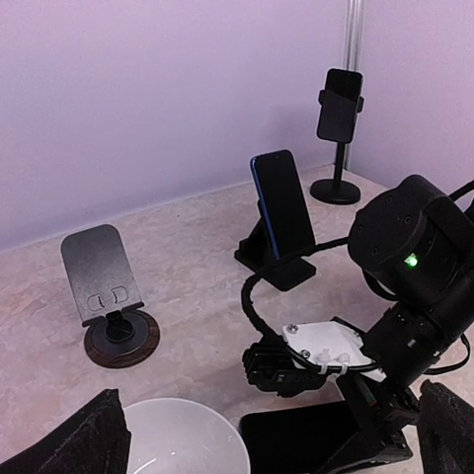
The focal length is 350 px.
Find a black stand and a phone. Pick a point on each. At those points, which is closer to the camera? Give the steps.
Black stand: pixel (254, 252), depth ~ 53.3 cm
Phone: pixel (282, 204), depth ~ 45.6 cm
Compare the depths: 45.6 < 53.3
Answer: phone
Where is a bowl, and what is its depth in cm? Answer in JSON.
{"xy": [182, 436], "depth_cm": 23.2}
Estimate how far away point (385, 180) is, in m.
0.904
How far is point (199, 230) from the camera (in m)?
0.602
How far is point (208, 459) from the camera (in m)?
0.227
